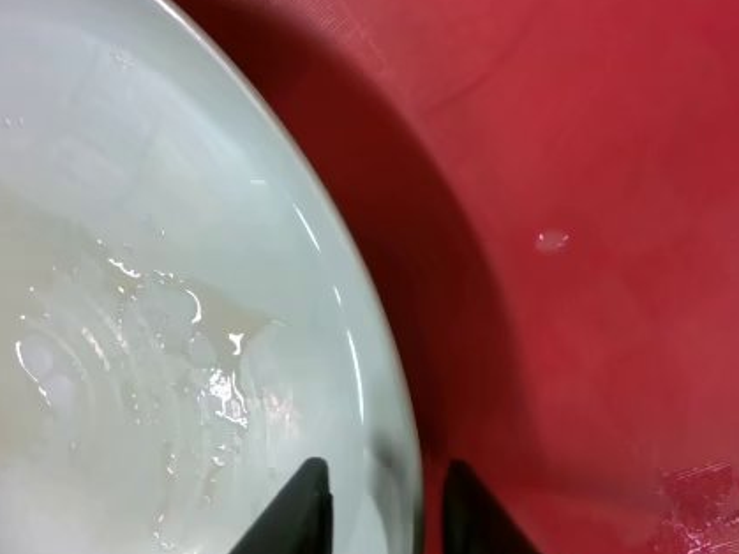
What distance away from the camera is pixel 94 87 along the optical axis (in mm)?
96

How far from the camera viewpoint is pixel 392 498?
0.324 feet

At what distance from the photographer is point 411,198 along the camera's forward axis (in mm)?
92

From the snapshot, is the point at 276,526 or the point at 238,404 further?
the point at 238,404

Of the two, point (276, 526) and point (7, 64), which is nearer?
point (276, 526)

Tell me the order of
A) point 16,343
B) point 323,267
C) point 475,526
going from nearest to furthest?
point 475,526
point 323,267
point 16,343

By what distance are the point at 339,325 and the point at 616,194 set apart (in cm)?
4.7

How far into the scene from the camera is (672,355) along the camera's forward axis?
0.09 m

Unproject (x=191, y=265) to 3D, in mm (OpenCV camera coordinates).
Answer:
(-30, -2, 99)

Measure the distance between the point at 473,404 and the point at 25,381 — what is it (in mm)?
91

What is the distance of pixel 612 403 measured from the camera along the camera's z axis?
9.1cm

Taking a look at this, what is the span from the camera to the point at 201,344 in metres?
0.10

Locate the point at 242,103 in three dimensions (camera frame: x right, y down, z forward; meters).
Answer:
(-0.020, -0.027, 0.089)

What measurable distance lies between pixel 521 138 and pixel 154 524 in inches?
4.11

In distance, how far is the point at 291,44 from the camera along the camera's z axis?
91mm

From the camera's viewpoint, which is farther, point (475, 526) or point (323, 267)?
point (323, 267)

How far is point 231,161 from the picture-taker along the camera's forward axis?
9.1 cm

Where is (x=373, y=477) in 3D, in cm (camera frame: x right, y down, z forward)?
(0.1, 3.5, 9.9)

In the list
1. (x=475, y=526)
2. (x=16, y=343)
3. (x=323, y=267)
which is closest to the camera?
(x=475, y=526)

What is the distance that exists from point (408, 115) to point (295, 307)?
0.117 ft

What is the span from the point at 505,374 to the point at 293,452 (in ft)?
0.13

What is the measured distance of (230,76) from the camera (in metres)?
0.09
